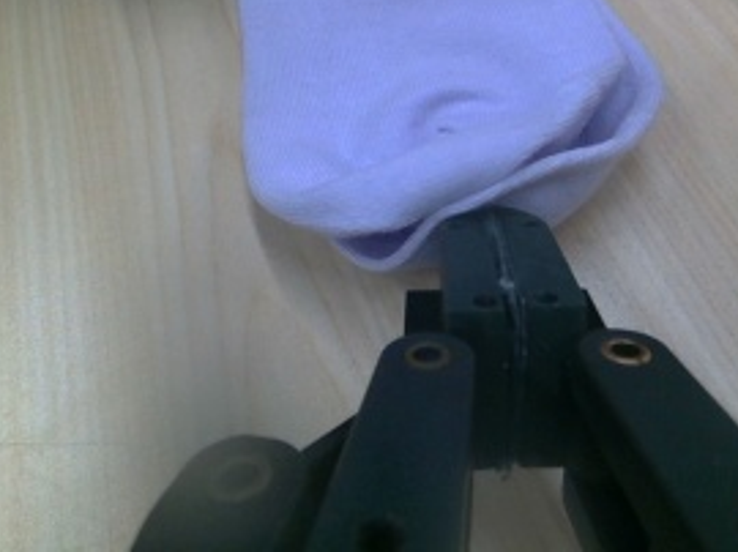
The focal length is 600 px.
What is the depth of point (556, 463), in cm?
7.3
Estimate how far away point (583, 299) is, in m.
0.072
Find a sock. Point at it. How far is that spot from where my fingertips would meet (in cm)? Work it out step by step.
Where the fingertips would meet: pixel (483, 258), depth ≈ 11.2 cm
Sock: pixel (455, 86), depth ≈ 12.1 cm
Ahead = object depth − fingertip depth = 12.1 − 11.2 = 0.9 cm
Right of the fingertips ≈ -0.5 cm
Down from the fingertips ≈ -3.5 cm
Total distance = √(ahead² + right² + down²) = √(0.9² + (-0.5)² + (-3.5)²) = 3.6 cm
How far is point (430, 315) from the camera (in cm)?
7.9
